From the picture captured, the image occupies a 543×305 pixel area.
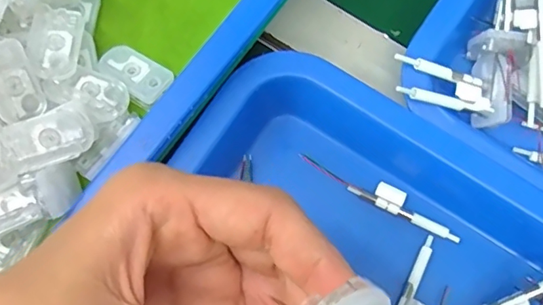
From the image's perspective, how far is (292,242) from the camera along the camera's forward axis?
0.142m

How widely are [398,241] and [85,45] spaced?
184 millimetres

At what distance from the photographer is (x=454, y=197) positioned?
0.884 ft

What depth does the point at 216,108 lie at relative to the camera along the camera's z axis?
251 millimetres

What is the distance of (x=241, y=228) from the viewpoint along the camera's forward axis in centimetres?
14.4

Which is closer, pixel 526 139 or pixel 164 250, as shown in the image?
pixel 164 250

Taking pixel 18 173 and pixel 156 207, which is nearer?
pixel 156 207

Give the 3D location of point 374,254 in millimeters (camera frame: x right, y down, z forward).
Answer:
(52, 52, 261)

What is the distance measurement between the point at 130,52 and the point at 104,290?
15.8 cm

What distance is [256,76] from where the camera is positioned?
0.827 feet

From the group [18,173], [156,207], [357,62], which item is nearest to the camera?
[156,207]

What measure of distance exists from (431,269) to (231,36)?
0.490 feet

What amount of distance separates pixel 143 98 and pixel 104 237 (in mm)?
128

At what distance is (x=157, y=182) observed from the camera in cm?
14.4

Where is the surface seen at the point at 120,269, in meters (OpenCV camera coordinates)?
(-0.040, 0.031, 0.138)

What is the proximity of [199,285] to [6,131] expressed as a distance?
124 millimetres

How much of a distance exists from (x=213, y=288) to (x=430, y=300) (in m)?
0.133

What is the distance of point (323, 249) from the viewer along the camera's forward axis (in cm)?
14.2

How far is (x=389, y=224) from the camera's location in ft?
0.858

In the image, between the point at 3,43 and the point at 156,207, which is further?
the point at 3,43

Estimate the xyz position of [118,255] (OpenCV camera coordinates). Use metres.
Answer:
(-0.041, 0.027, 0.138)

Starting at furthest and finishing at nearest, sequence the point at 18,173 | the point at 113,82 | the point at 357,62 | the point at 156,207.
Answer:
1. the point at 357,62
2. the point at 113,82
3. the point at 18,173
4. the point at 156,207

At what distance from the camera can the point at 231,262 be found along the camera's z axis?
164mm
